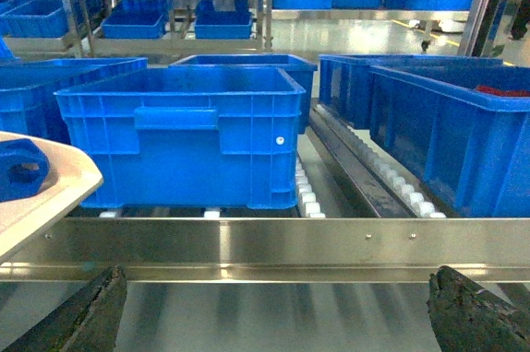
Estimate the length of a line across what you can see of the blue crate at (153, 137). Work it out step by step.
Physical size ≈ 29.6 cm
Endpoints: (71, 137), (296, 137)
Apparent size = 296 − 71 = 225 px
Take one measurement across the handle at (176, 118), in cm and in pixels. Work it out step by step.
Physical size ≈ 10.1 cm
Endpoints: (135, 118), (217, 118)
Apparent size = 217 − 135 = 82 px
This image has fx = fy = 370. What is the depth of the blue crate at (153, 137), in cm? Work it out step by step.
Depth = focal length × physical size ÷ apparent size = 370 × 29.6 ÷ 225 = 48.7 cm
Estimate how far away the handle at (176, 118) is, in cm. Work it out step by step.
Depth = focal length × physical size ÷ apparent size = 370 × 10.1 ÷ 82 = 45.6 cm
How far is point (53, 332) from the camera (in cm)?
7.2
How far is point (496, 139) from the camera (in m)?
0.45
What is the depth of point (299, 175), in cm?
68.0
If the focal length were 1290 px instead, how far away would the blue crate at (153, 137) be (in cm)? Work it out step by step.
Depth = focal length × physical size ÷ apparent size = 1290 × 29.6 ÷ 225 = 169.7 cm
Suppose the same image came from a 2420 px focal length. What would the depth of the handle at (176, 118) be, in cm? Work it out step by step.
Depth = focal length × physical size ÷ apparent size = 2420 × 10.1 ÷ 82 = 298.1 cm
